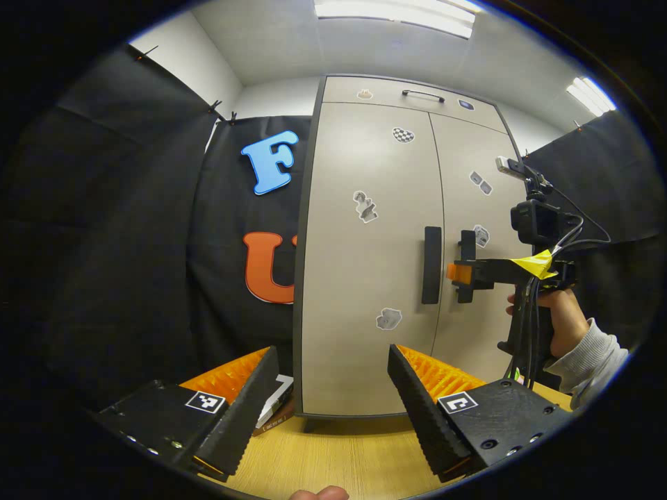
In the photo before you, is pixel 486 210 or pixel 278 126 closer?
pixel 486 210

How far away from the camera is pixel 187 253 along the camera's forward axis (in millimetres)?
756

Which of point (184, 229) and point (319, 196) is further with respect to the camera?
point (184, 229)

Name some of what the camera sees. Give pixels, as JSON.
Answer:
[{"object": "grey sleeve", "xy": [595, 357]}]

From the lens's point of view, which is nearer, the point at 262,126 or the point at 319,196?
the point at 319,196

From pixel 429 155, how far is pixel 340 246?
0.912 feet

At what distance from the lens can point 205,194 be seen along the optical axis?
2.627 ft

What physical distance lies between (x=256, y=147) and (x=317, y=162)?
0.68 m

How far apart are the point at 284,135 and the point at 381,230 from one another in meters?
0.82

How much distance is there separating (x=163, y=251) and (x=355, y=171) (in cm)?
69.2

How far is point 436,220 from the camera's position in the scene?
0.37 meters

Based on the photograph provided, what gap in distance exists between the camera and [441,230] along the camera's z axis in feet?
1.11

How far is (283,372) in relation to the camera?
77.7cm

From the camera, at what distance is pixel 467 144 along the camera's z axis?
38.3 cm

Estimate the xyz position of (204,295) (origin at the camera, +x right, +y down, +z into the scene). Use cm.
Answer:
(-51.8, 20.4, 76.8)

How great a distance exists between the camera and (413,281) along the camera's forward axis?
368 millimetres

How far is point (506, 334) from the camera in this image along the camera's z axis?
34.9 cm

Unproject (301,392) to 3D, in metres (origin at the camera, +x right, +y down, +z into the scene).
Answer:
(-0.067, 0.327, 0.360)
